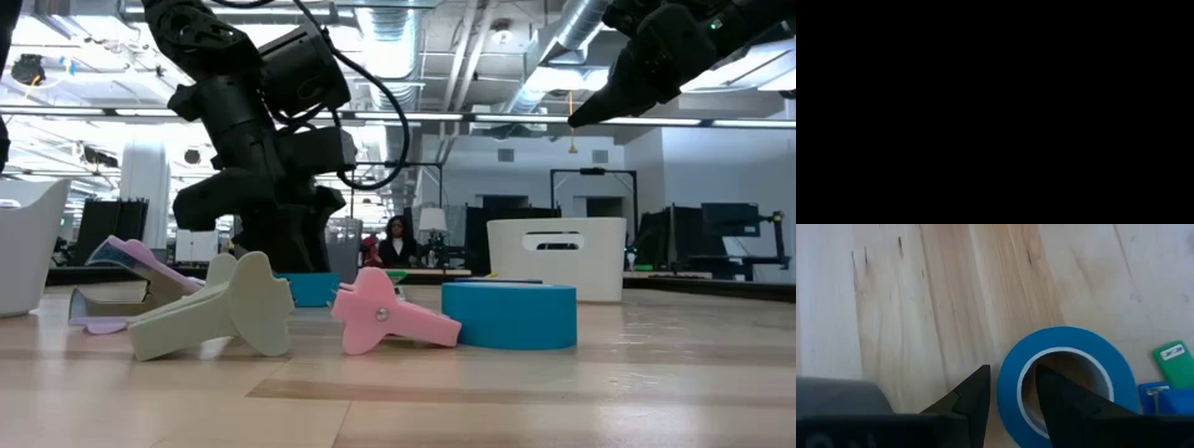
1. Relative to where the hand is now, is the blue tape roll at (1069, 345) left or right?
right
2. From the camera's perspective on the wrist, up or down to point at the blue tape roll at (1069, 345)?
up
